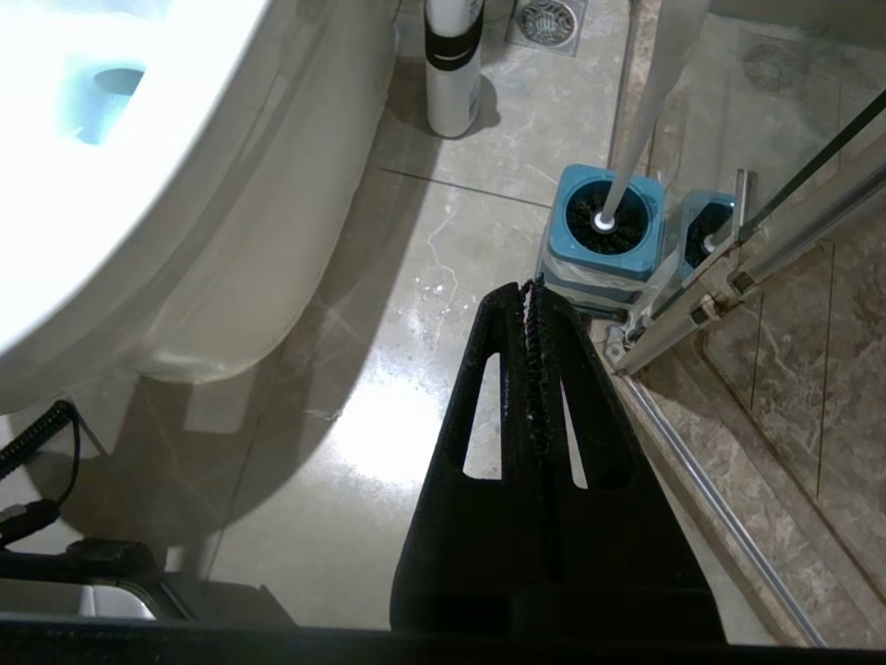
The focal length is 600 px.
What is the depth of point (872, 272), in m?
0.731
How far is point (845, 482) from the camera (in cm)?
65.4
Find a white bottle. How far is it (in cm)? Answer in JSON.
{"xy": [460, 40], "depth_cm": 61.0}
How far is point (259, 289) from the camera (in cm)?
59.6
